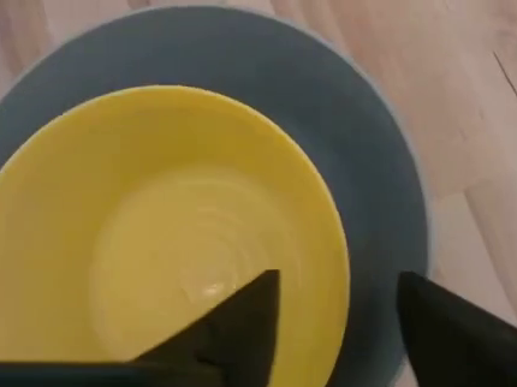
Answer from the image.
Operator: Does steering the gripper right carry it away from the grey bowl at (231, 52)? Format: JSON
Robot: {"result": true}
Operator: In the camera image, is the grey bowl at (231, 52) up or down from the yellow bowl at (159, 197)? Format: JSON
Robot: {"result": "up"}
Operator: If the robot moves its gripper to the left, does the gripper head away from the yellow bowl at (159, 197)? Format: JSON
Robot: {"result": false}
